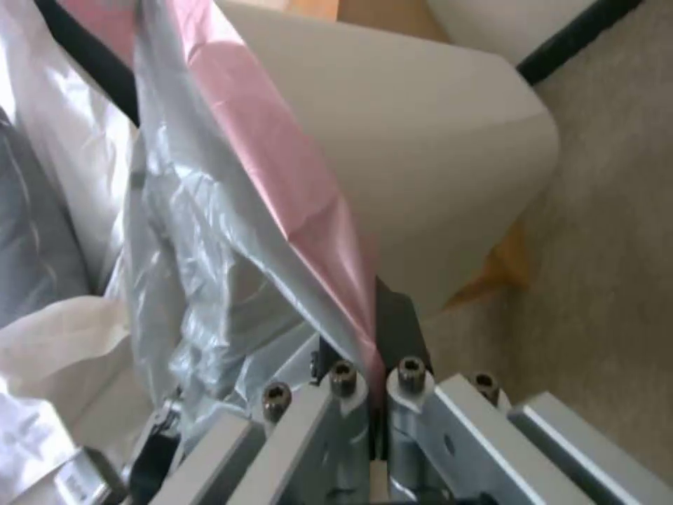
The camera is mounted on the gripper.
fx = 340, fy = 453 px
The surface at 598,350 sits 48.3cm from the camera.
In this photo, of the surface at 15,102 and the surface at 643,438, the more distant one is the surface at 15,102.
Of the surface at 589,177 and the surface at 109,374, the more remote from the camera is the surface at 589,177.
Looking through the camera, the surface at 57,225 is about 63.8cm away.
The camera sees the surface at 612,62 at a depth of 58.3cm.
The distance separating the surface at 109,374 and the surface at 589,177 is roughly 76.7cm.
